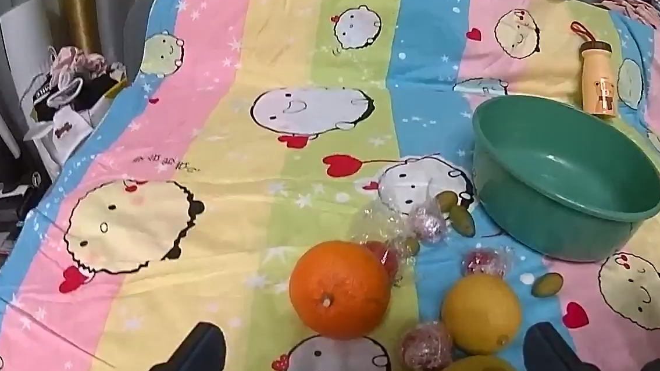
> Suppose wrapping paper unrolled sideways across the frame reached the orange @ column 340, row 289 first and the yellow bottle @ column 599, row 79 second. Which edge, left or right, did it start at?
left
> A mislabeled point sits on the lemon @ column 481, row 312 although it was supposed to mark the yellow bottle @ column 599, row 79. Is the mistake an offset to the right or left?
left
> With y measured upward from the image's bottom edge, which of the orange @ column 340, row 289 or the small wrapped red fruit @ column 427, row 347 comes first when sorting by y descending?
the orange
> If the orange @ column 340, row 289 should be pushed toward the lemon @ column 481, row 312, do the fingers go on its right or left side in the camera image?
left
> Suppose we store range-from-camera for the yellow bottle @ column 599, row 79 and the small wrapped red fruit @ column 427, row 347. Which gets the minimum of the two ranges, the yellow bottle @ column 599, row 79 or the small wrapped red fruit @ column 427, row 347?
the small wrapped red fruit
